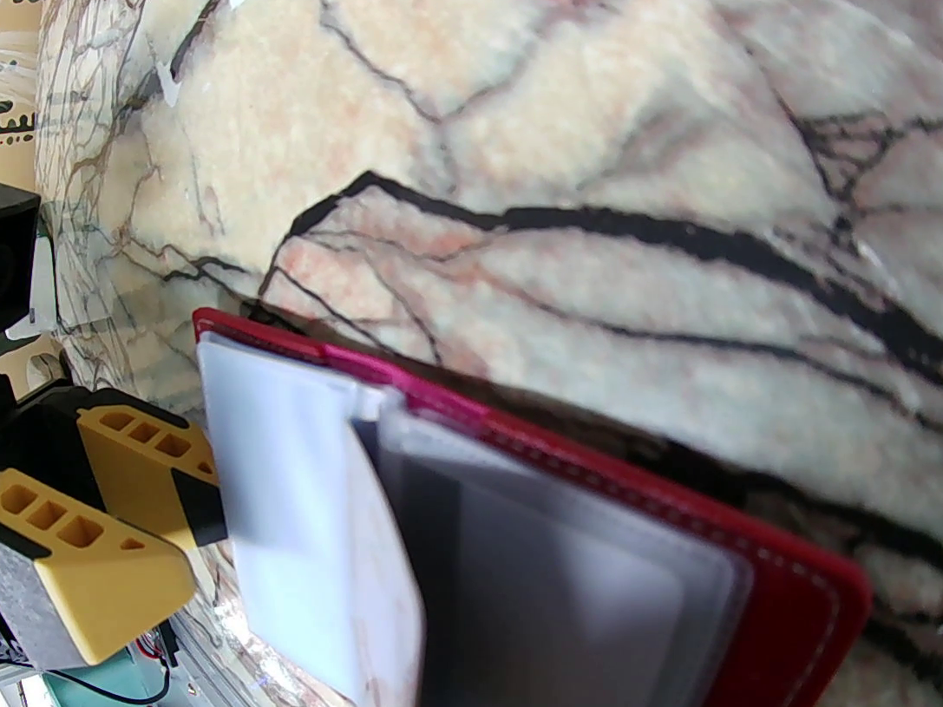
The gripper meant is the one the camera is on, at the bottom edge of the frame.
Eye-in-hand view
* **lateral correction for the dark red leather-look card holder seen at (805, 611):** right
